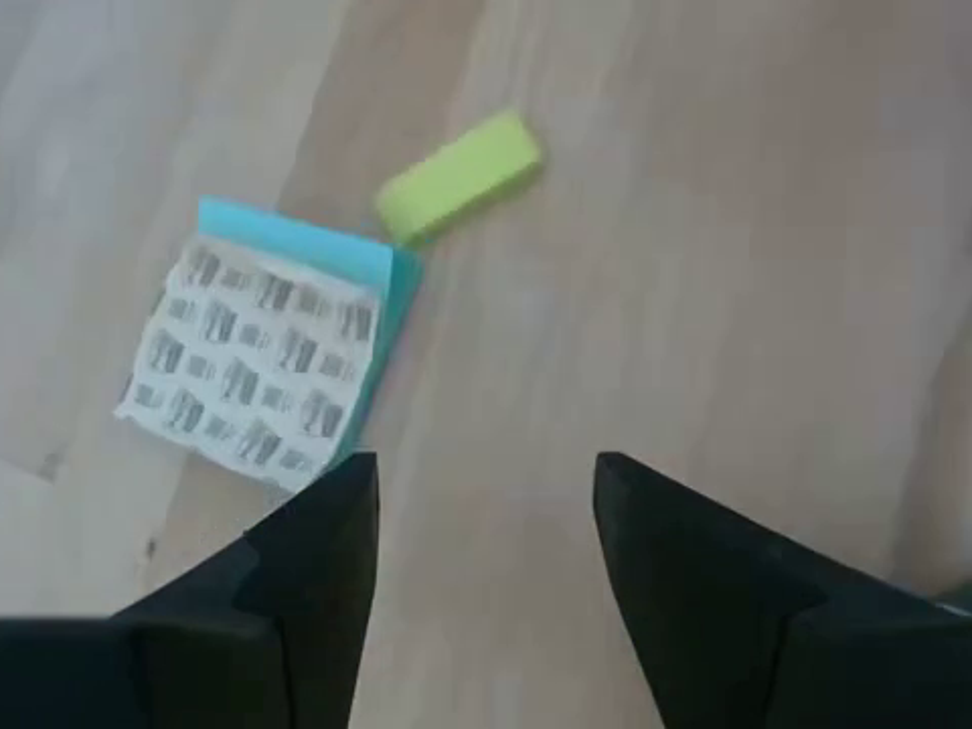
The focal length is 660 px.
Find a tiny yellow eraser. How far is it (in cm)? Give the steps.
Pixel: (491, 160)
Edge pixels: (383, 222), (531, 135)
Span in the image = sqrt((531 - 383)^2 + (222 - 135)^2) = 172 px
True span: about 5.0 cm
Distance from the camera = focal length * true span / span in the image = 660 * 5.0 / 172 = 19.2 cm
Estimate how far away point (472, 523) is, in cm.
17.5
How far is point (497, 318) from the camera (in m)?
0.185
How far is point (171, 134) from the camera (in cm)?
23.2
